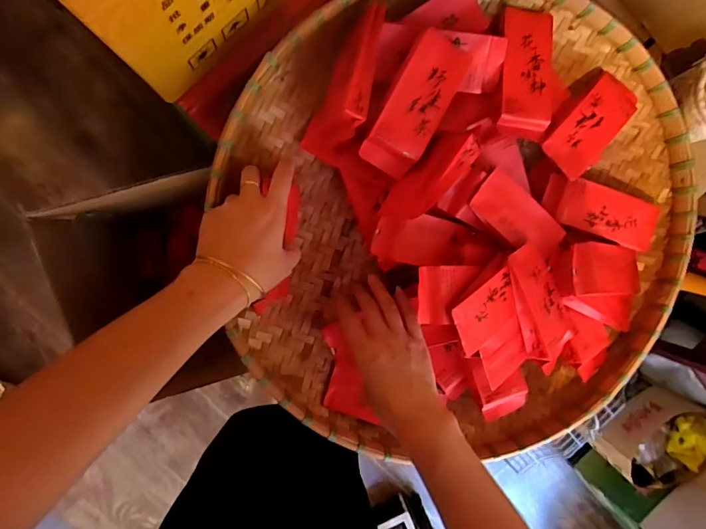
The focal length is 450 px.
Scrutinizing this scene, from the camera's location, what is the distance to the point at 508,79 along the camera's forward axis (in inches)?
18.95

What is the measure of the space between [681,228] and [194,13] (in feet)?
1.81

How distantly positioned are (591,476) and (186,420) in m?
1.06

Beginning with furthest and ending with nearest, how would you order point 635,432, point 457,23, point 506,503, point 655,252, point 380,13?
1. point 635,432
2. point 655,252
3. point 457,23
4. point 380,13
5. point 506,503

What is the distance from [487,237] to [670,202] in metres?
0.23

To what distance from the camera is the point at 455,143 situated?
459 millimetres

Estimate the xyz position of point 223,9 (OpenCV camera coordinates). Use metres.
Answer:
(-0.116, -0.228, 0.405)

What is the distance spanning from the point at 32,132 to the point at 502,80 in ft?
3.59

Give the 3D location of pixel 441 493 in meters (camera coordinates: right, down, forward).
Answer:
(0.072, 0.186, 0.368)

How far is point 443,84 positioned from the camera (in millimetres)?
447

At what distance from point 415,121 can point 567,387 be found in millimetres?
361

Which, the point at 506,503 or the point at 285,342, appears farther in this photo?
the point at 285,342

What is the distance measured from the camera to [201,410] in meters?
1.14

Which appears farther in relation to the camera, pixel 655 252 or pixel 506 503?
pixel 655 252

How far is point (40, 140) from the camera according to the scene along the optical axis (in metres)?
1.07

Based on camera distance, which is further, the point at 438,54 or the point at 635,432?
the point at 635,432

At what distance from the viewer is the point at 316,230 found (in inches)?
19.99

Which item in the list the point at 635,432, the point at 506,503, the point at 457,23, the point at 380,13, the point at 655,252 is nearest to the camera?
the point at 506,503

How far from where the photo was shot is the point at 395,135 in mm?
439

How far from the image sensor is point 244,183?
0.40 m

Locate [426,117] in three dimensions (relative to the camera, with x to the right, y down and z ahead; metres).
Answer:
(0.073, -0.146, 0.450)

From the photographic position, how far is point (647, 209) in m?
0.52

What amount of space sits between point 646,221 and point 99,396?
1.855 feet
